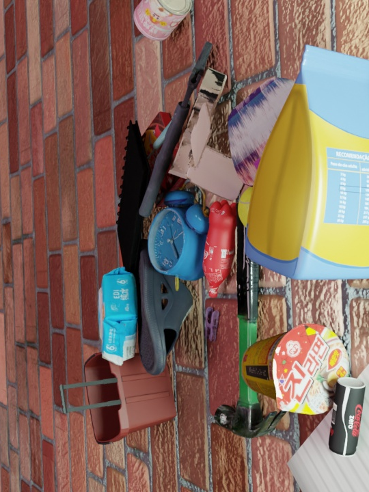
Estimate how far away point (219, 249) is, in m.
0.870
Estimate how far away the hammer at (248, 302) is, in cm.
84.9
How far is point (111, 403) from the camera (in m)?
0.963
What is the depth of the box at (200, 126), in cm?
87.5
